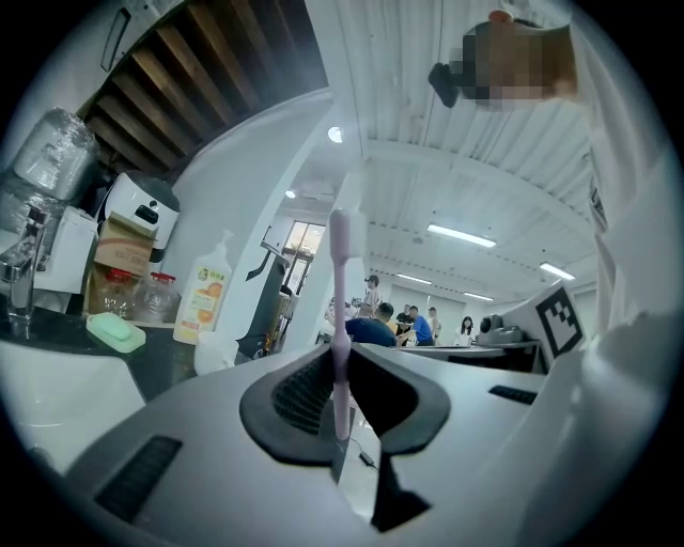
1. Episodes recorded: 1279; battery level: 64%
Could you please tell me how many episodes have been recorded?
1279 episodes
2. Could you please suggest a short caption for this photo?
Gripper holding a toothbrush by a sink
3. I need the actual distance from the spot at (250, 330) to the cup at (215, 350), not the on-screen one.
114 centimetres
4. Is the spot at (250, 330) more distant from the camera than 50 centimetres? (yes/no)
Yes
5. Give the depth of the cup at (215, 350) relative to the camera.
21 centimetres
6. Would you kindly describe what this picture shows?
A gripper holds a pale pink toothbrush upright near a sink and a dark counter with a pump bottle and a bar of green soap, while several people gather in the bright room behind.
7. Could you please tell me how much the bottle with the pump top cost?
Sorry, the photo can't show its price.
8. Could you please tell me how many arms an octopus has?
An octopus has eight arms.
